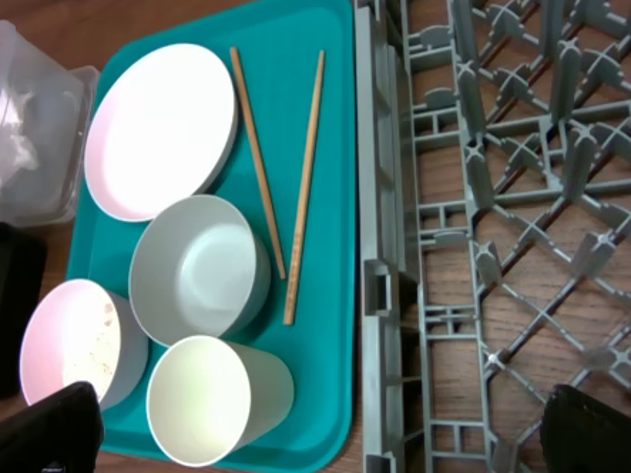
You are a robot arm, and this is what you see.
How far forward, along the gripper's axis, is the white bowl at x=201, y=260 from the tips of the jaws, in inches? The white bowl at x=201, y=260: 11.3 inches.
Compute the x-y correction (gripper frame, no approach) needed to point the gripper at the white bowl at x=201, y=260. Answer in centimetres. It's 10.5 centimetres to the left and 11.3 centimetres down.
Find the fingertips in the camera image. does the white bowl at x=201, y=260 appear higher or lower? In the camera image, the white bowl at x=201, y=260 appears higher than the fingertips.
